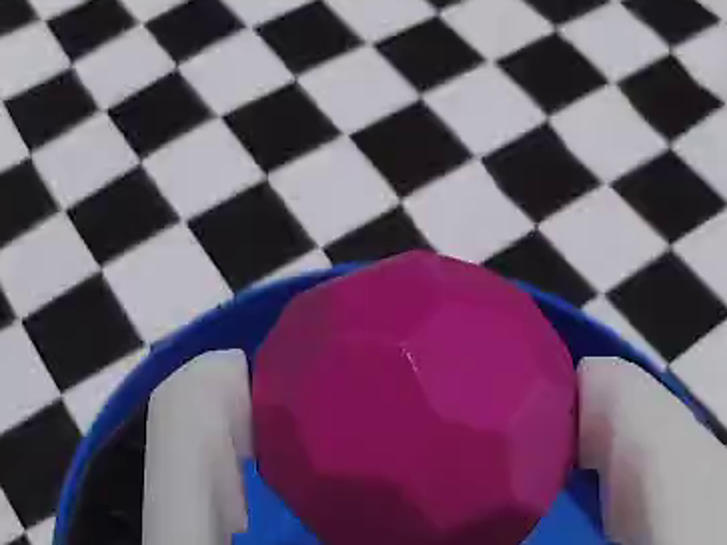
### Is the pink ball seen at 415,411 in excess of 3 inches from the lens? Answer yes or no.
yes

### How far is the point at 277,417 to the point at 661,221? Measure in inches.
5.2 inches

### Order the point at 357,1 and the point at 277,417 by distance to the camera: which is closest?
the point at 277,417

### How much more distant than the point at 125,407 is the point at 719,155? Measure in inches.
2.9 inches

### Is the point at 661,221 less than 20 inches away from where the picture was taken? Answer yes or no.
yes

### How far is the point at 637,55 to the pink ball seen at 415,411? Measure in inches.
6.6 inches

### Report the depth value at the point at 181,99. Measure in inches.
9.5 inches

